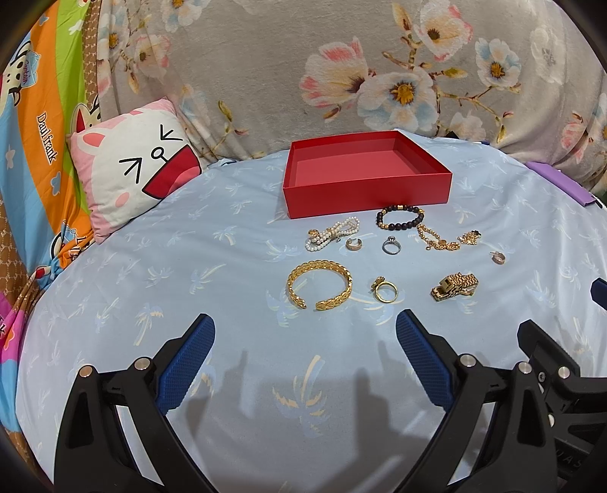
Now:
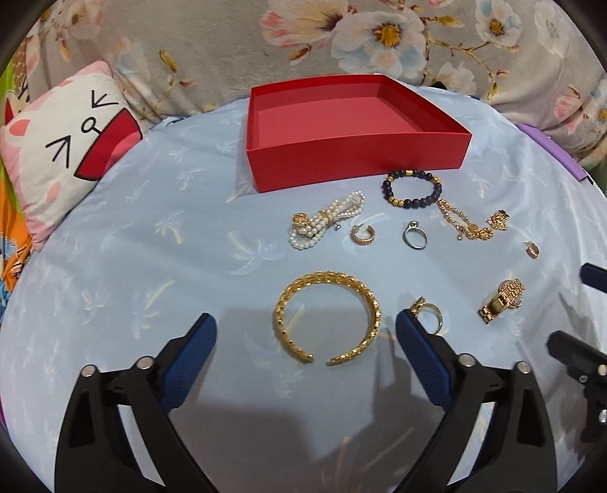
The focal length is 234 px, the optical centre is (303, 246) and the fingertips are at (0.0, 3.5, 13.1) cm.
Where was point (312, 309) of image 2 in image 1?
[311, 282]
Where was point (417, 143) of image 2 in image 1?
[408, 183]
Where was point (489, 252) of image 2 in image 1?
[453, 258]
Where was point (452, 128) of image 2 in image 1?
[438, 170]
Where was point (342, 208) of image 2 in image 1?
[341, 227]
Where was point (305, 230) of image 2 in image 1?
[316, 239]
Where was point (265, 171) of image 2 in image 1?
[296, 203]
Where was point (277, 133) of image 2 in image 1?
[309, 177]
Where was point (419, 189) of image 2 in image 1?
[405, 217]
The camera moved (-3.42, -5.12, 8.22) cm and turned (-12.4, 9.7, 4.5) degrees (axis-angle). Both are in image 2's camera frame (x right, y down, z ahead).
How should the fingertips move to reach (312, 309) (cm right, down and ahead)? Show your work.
Same point in image 1: (311, 282)
Lens distortion: small
Without the rotation = (311, 282) rotated by (12.4, -9.7, -4.5) degrees = (272, 232)
Shift in y = 232 - 309 = -77 px
Pixels from centre = 232 - 246 = -14 px
Depth = (focal length * move down - pixels from centre * move ahead) / shift = (234 * (-5.12) - (-14) * 8.22) / (-77) = (-1198.08 - (-115.08)) / (-77) = -1083 / (-77) = 14.1 cm
Right of the camera = (x - centre x) * depth / focal length = (312 - 303) * 14.1 / 234 = 0.5 cm
Down from the camera = (y - centre y) * depth / focal length = (309 - 246) * 14.1 / 234 = 3.8 cm
Offset = (right, down, depth) - fingertips = (0.5, 3.8, 14.1) - (0.0, 3.5, 13.1) = (0.5, 0.3, 1.0) cm
If I closed now, would that point be between the fingertips? maybe
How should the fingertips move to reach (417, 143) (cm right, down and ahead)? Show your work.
Same point in image 1: (408, 183)
Lens distortion: too large to triangulate
Depth ≈ 19.3 cm
Right of the camera ≈ 11.2 cm
Down from the camera ≈ -10.1 cm
Offset = (right, down, depth) - fingertips = (11.2, -10.1, 19.3) - (0.0, 3.5, 13.1) = (11.2, -13.6, 6.2) cm
If I closed now, would that point be between the fingertips? no
